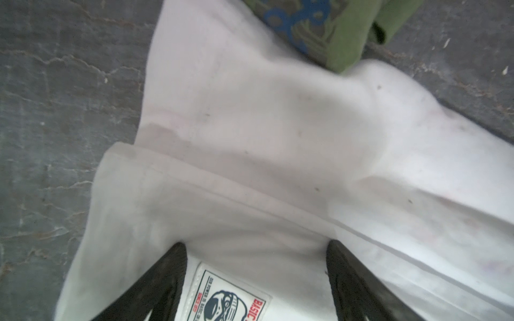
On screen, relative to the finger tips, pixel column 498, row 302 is lower.
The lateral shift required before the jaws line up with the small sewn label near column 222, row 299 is 1.7 cm left.
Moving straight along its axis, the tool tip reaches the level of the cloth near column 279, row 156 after 1.8 cm.
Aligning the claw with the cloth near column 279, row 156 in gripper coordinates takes 1.3 cm right and 4.6 cm up.
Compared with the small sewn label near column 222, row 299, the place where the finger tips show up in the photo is higher.
